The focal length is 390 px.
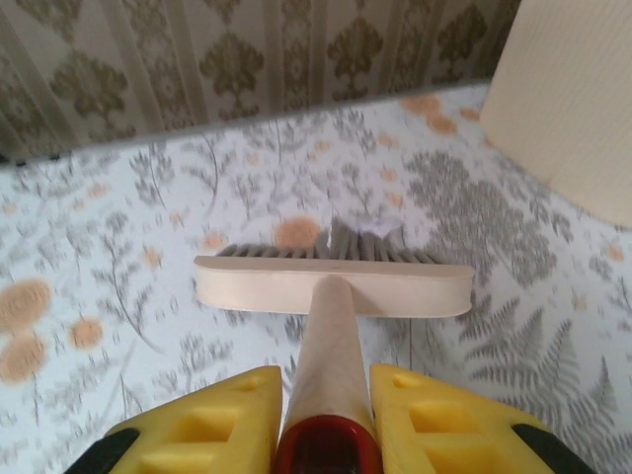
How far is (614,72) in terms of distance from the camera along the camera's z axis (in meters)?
0.260

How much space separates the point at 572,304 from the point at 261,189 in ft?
0.859

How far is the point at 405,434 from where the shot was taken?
2.46 inches

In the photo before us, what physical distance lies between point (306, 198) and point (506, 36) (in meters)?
0.376

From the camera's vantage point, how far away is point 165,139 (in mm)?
369

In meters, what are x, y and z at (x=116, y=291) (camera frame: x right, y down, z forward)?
(-0.146, 0.040, 0.275)

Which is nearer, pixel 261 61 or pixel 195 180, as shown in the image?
pixel 195 180

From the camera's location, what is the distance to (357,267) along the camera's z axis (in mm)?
202

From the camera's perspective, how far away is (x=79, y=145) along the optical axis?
42.4cm

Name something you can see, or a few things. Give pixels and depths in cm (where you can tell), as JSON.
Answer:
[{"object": "paper scrap", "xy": [373, 229]}, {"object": "brush", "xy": [333, 286], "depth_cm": 18.2}, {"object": "bristles", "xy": [286, 251]}]

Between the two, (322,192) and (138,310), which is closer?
(138,310)

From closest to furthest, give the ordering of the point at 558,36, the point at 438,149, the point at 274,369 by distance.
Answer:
the point at 274,369 → the point at 558,36 → the point at 438,149

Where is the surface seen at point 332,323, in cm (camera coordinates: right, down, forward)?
(0.4, 2.9, 12.8)

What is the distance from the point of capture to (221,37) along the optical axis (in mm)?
383

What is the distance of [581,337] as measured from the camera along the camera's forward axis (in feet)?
0.885

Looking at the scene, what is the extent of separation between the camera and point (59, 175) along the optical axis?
13.25 inches

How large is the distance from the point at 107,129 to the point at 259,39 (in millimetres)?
194

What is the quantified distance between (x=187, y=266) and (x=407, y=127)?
253 mm
